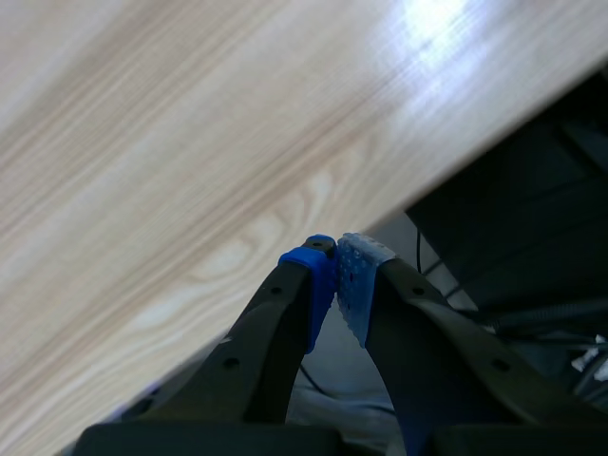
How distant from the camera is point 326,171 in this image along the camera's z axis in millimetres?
178

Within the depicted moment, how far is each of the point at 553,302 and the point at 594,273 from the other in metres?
0.041

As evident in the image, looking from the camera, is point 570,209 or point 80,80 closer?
point 80,80

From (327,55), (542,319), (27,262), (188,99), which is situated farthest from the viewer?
(542,319)

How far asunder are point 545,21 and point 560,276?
247 millimetres

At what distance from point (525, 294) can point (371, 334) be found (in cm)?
29.7

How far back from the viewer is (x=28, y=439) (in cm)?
21.8

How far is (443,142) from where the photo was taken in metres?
0.163

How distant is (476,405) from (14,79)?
33.4 cm

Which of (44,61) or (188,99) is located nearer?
(188,99)

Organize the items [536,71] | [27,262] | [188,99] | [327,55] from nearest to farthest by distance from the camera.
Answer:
[536,71], [327,55], [188,99], [27,262]

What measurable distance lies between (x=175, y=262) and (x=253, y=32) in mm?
131

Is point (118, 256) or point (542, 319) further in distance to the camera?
point (542, 319)

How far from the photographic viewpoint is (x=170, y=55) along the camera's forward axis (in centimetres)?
21.6

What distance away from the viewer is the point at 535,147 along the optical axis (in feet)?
1.134

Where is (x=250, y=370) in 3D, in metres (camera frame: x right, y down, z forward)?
(-0.010, 0.023, 0.065)

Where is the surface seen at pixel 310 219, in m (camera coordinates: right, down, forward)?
(0.001, -0.008, 0.178)

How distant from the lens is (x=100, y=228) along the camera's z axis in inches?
8.59

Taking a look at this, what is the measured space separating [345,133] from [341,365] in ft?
2.528

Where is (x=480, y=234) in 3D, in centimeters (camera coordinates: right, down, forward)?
(16.6, -0.2, 35.7)

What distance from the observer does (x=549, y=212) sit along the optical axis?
0.338 metres

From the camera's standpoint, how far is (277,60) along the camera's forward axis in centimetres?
19.3

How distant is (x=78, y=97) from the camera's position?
0.776 feet
